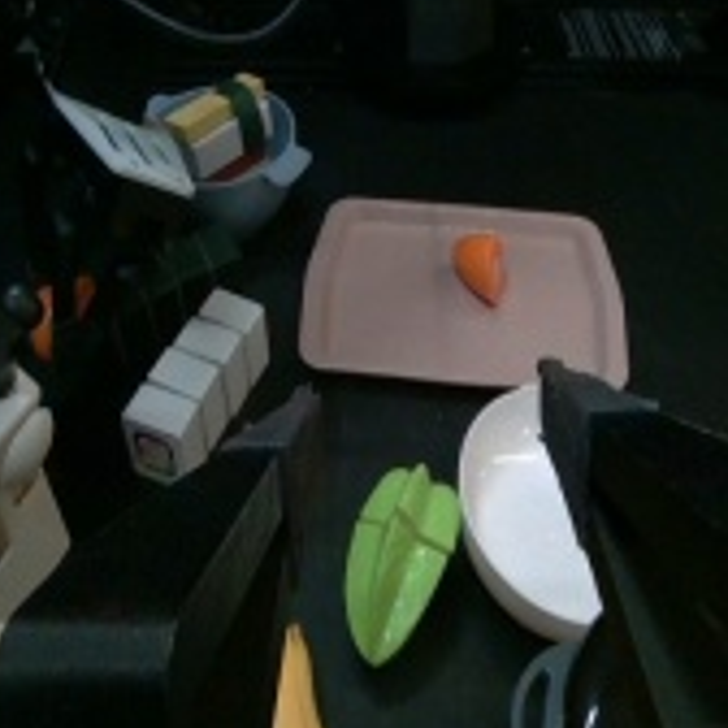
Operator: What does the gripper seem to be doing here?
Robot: It seems to be hovering over a dark surface to pick up or sort toy food and dishes.
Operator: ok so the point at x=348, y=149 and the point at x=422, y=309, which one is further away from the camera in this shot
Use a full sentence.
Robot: Comparing the point at x=422, y=309 and the point at x=348, y=149, the more distant object is the point at x=348, y=149.
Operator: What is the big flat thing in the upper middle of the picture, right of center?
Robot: It is a pinkish tray with rounded corners and a raised rim.
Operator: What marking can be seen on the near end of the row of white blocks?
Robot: There is a small dark, squarish marking with a lighter center on the end face.
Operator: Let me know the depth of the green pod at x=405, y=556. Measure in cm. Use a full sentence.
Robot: The distance between the lens and the green pod at x=405, y=556 is 35.1 cm.
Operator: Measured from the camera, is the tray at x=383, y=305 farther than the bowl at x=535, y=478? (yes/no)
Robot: Yes
